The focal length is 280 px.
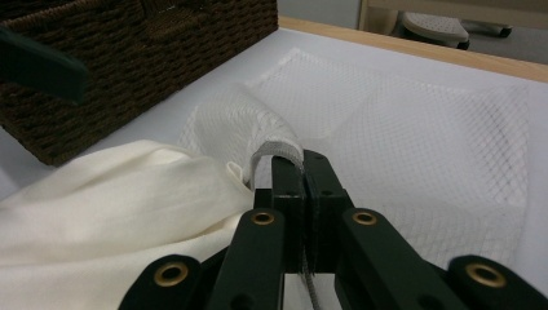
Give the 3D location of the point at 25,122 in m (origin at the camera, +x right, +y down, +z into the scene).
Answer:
(-0.208, -0.027, 0.234)

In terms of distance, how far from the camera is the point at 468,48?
60.74 inches

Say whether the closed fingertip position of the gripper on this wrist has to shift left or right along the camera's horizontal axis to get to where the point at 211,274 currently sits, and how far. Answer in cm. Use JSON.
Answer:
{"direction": "left", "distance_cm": 2.2}

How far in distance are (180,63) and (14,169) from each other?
19.6 centimetres

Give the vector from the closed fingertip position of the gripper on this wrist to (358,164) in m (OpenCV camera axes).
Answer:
(0.063, 0.002, 0.125)

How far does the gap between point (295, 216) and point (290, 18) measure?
0.505 meters

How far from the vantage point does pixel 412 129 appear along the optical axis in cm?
26.4

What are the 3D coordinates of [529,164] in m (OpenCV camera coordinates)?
(0.204, 0.008, 0.223)

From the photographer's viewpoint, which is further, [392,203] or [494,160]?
[494,160]

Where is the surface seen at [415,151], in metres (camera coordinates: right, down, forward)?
(0.123, -0.003, 0.243)

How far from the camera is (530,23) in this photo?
1043 millimetres

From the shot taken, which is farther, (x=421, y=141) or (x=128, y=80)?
(x=128, y=80)

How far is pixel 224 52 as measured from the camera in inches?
15.17

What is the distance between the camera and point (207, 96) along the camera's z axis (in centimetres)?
33.6

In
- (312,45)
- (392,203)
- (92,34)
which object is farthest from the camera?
(312,45)

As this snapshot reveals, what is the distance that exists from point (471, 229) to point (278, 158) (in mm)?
161

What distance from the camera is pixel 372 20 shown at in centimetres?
145.4

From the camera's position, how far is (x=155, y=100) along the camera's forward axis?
1.067ft

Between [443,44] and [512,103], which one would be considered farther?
[443,44]

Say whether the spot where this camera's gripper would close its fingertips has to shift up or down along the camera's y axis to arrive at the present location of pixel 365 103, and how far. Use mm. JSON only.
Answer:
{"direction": "up", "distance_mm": 61}

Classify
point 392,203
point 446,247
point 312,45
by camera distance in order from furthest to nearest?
point 312,45, point 392,203, point 446,247

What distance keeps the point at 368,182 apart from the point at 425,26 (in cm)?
175.6

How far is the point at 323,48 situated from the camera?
40.2 cm

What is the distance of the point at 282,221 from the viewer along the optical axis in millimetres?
69

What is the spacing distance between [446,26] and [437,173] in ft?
5.765

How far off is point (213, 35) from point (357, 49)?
19.7 cm

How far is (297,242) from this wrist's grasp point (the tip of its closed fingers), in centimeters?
3.7
